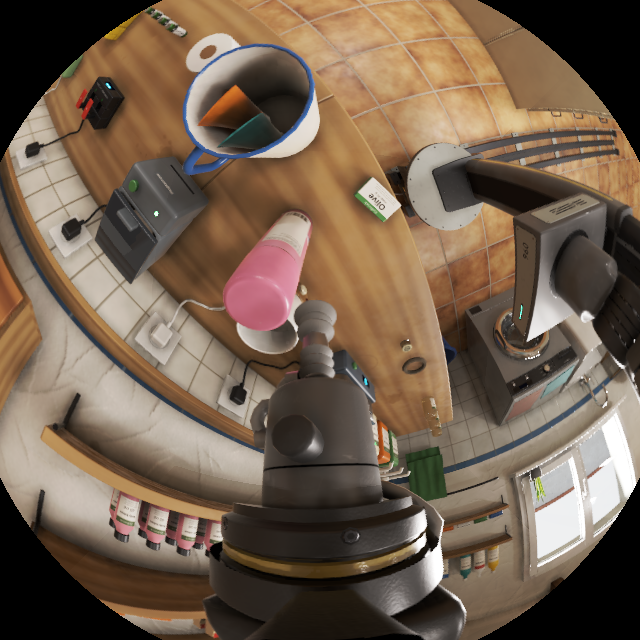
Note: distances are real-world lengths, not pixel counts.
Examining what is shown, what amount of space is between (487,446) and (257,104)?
6.831 feet

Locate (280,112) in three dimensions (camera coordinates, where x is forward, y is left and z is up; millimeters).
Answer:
(196, 55, 289)

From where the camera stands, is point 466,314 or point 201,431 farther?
point 466,314

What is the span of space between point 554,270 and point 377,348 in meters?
0.441

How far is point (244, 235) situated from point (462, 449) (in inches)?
75.18

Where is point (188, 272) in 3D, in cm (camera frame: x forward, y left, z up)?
(38.0, 27.1, 9.8)

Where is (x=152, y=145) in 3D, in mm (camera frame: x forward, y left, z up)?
(202, 292, 304)

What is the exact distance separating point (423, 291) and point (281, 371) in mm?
415

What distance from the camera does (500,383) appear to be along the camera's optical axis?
1.010m

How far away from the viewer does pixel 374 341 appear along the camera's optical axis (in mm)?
483

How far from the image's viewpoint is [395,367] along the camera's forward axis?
0.546 m

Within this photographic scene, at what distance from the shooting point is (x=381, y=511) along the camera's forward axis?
3.4 cm

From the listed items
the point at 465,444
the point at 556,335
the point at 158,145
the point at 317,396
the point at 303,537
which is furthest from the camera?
the point at 465,444

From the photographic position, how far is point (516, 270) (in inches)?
12.20

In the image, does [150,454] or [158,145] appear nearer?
[158,145]

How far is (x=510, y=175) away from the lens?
1.288 feet

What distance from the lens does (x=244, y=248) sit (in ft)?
1.139

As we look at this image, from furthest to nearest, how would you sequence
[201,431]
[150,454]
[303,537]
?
1. [201,431]
2. [150,454]
3. [303,537]

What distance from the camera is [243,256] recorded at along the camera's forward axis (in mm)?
357

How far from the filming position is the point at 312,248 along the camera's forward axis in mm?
345

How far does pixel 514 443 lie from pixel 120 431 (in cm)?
211.9

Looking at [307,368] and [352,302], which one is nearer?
[307,368]

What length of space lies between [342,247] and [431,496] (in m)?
1.723
